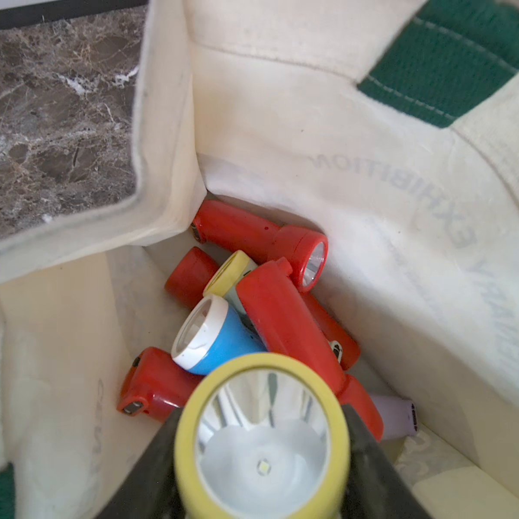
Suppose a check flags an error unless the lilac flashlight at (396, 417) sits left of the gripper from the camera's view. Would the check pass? no
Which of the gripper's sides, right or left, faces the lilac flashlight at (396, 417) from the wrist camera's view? right
